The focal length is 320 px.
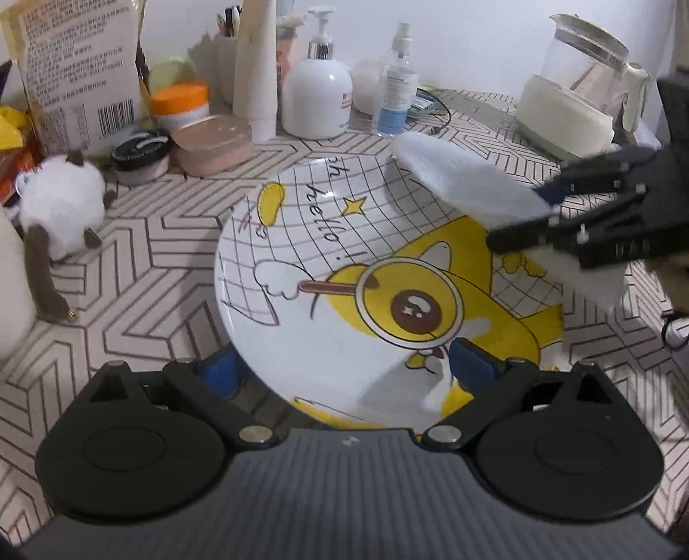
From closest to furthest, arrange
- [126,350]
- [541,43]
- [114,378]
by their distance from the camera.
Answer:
[114,378], [126,350], [541,43]

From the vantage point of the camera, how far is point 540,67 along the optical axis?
0.586 meters

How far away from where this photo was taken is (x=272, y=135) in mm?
316

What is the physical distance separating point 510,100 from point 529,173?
42.3cm

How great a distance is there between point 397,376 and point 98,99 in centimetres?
33.6

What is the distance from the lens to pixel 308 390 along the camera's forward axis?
0.130 meters

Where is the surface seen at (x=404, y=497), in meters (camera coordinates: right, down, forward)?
(0.009, 0.037, 0.042)

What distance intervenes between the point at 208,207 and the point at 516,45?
0.733 meters

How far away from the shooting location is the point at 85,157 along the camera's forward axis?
0.733 feet

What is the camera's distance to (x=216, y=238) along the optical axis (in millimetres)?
211

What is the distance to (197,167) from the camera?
252 mm

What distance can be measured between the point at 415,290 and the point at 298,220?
0.090 m

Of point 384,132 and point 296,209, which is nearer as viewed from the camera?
point 296,209

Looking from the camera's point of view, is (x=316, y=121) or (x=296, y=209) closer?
(x=296, y=209)

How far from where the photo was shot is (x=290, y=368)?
0.462ft

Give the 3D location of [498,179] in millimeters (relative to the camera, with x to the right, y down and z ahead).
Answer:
(104, -61, 201)

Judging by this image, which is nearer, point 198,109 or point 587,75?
point 198,109

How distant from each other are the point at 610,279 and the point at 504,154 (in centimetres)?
29.0

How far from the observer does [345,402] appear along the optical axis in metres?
0.133

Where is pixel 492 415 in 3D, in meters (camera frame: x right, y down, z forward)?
(0.033, 0.034, 0.064)

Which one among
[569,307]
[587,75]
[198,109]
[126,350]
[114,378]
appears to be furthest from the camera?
[587,75]

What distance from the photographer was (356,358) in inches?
6.14

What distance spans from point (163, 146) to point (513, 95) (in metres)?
0.768
